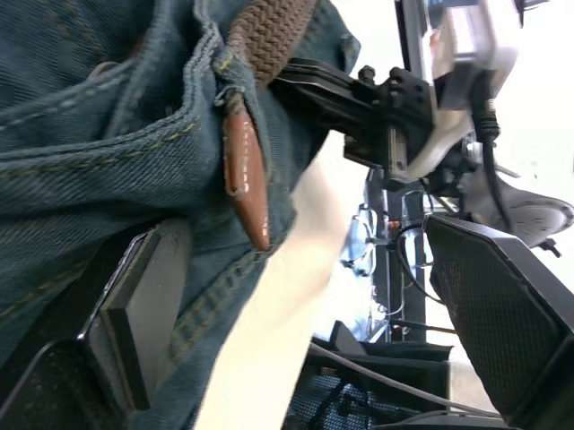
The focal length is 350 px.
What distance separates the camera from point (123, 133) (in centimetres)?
7.9

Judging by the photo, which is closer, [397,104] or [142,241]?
[142,241]

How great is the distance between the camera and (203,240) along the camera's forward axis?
110 mm

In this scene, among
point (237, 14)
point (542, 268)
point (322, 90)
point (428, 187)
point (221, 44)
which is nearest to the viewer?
point (542, 268)

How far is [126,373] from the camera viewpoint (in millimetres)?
64

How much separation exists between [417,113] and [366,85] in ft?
0.114

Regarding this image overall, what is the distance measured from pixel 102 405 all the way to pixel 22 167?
44 mm

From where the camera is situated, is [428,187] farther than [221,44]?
Yes

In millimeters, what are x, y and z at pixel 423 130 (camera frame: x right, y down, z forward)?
(79, -48, 200)

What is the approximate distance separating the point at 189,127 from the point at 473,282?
2.74 inches

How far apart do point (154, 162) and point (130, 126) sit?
0.018 m

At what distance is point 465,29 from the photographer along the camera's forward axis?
0.148m

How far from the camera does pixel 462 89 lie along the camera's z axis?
0.162 meters

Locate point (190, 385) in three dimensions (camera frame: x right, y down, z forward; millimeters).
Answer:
(-33, 60, 123)

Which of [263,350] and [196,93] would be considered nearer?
[196,93]

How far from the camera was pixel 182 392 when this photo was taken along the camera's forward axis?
4.73 inches

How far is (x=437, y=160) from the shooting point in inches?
8.28

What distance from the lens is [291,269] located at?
0.239m

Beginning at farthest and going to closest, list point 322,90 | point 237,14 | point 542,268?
1. point 322,90
2. point 237,14
3. point 542,268

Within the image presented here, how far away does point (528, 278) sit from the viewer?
0.064m

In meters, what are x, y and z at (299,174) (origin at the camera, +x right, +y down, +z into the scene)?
(0.007, -0.022, 0.199)

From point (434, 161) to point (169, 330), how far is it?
184 millimetres
